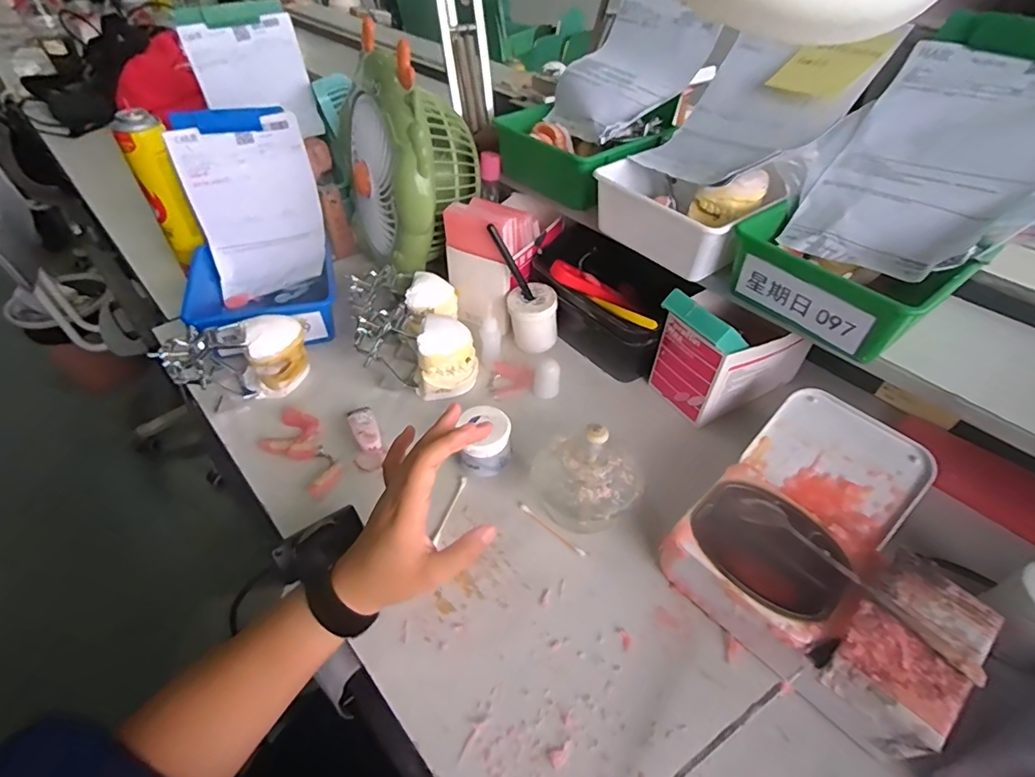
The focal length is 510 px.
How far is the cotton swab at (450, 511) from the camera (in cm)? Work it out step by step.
Edge pixels: (464, 475), (434, 545)
Physical size ≈ 7.0 cm
Size in the image = √((464 − 434)² + (545 − 475)²) = 76 px
Distance = focal length × physical size ÷ size in the image = 510 × 7.0 ÷ 76 = 47.0 cm
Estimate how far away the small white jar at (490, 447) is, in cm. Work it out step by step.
Edge pixels: (484, 405), (484, 476)
Physical size ≈ 6.8 cm
Size in the image = 476 − 405 = 71 px
Distance = focal length × physical size ÷ size in the image = 510 × 6.8 ÷ 71 = 48.8 cm
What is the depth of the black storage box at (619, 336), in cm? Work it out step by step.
Edge pixels: (535, 256), (661, 335)
Physical size ≈ 18.1 cm
Size in the image = √((661 − 535)² + (335 − 256)²) = 149 px
Distance = focal length × physical size ÷ size in the image = 510 × 18.1 ÷ 149 = 62.0 cm
